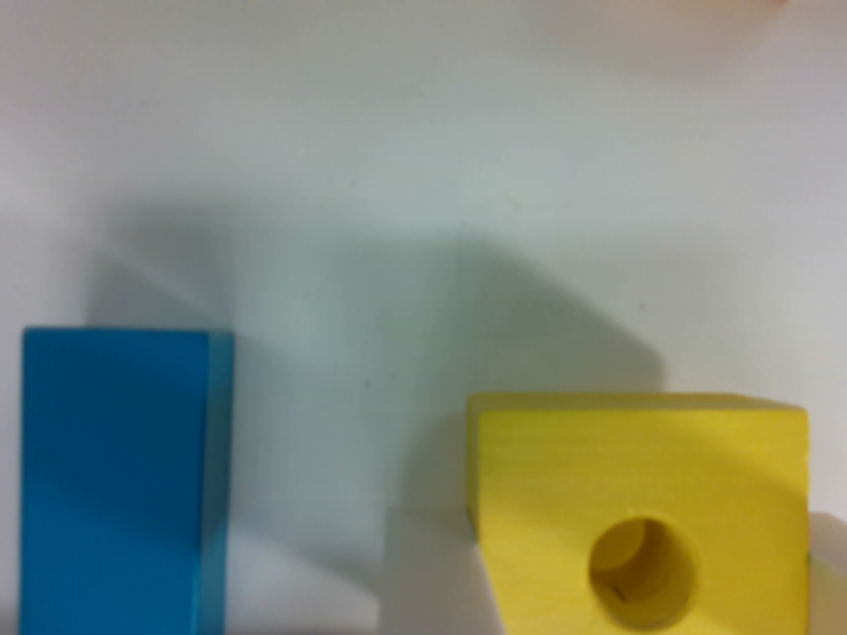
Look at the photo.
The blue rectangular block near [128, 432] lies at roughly 12.6 cm from the camera.
